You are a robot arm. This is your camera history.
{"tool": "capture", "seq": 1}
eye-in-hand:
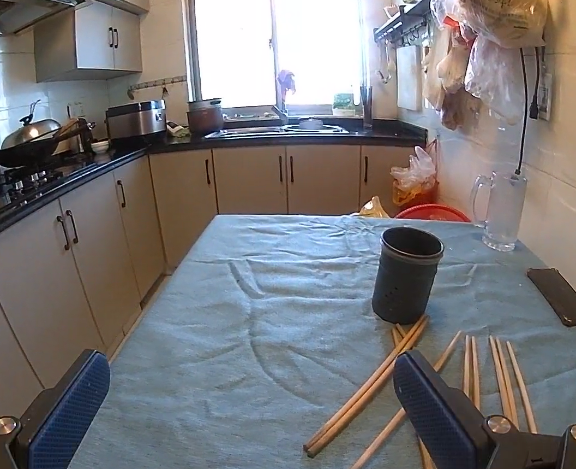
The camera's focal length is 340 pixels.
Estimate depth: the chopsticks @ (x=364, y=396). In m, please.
0.29

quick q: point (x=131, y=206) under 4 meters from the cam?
yep

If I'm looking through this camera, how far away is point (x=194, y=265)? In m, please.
0.54

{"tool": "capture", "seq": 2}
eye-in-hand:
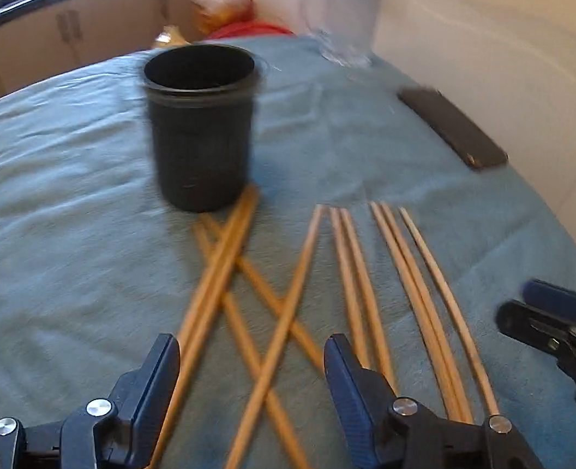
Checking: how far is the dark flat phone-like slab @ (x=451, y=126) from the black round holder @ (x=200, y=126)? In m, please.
0.33

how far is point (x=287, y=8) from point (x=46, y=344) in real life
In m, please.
1.10

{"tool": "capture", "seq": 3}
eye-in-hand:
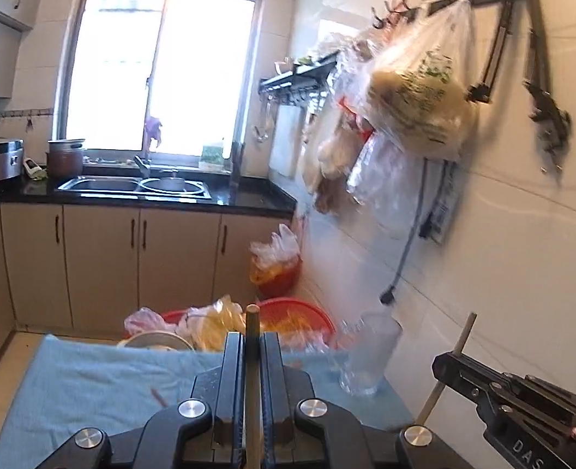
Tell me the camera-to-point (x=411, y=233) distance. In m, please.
0.77

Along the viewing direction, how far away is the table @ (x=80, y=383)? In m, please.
0.45

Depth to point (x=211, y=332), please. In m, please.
0.91

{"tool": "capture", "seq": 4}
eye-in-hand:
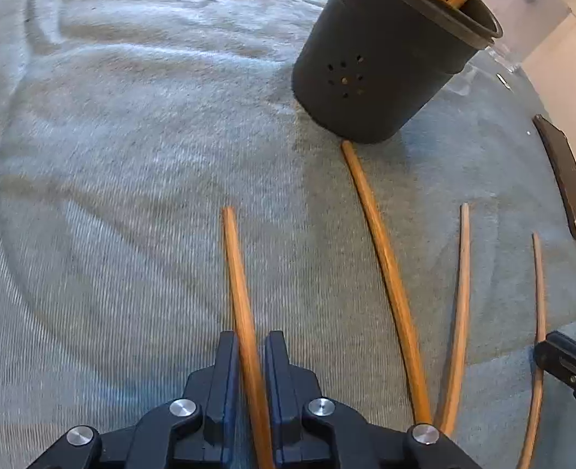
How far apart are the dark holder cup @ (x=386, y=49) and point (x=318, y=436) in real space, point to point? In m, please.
0.15

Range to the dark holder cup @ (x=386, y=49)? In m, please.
0.13

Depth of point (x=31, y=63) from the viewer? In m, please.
0.14

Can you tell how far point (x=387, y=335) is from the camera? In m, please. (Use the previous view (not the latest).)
0.56

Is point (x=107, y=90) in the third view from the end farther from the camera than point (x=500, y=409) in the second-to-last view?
yep

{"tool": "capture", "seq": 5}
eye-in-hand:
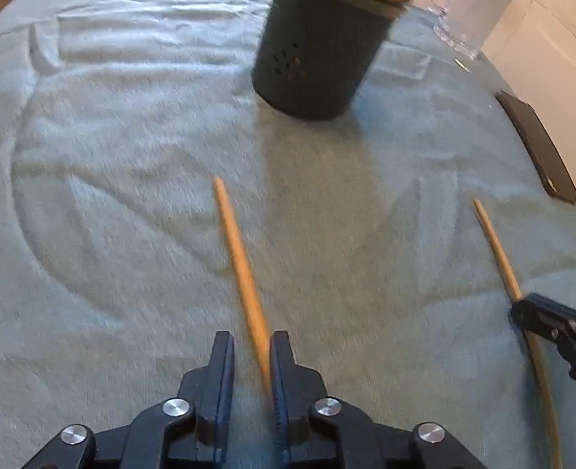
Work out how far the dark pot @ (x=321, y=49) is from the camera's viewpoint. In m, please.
0.17

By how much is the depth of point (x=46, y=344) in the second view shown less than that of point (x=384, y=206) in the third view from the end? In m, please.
0.63

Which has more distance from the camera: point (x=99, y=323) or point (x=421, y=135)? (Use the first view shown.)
point (x=421, y=135)

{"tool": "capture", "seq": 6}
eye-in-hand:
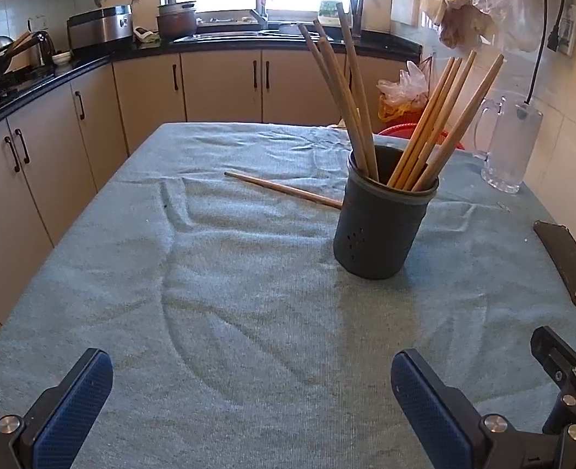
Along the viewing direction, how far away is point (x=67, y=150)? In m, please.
1.08

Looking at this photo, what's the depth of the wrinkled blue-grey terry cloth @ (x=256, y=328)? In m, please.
0.26

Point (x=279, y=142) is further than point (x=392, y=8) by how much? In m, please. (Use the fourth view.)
0.06

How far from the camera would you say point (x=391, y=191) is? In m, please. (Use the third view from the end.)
0.18

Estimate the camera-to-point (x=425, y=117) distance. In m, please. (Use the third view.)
0.57

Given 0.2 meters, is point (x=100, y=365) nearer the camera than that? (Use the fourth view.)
yep

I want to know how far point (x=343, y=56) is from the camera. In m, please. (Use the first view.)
1.98

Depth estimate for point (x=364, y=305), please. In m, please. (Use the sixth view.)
0.29

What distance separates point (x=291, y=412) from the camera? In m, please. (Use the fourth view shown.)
0.07

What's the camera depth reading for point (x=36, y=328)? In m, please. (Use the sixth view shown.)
0.22

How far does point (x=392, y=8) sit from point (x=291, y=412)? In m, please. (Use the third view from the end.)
0.15

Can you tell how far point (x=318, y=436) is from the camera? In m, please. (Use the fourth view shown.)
0.07

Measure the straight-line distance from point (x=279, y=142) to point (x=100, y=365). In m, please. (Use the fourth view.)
0.13

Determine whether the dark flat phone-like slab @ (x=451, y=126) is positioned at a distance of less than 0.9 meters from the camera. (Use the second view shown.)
yep

